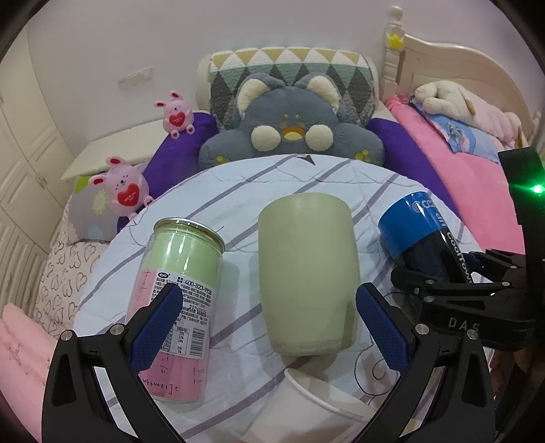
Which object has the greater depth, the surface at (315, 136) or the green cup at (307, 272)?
The surface at (315, 136), it's more distant.

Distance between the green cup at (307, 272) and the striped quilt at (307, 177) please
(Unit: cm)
~16.1 centimetres

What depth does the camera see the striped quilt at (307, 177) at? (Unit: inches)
That's 10.1 inches.

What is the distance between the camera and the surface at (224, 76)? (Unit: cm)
It's about 65.8 centimetres away.

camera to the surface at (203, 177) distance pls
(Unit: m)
Around 0.273 metres.

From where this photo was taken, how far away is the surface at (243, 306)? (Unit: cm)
Maybe 17.3 centimetres.

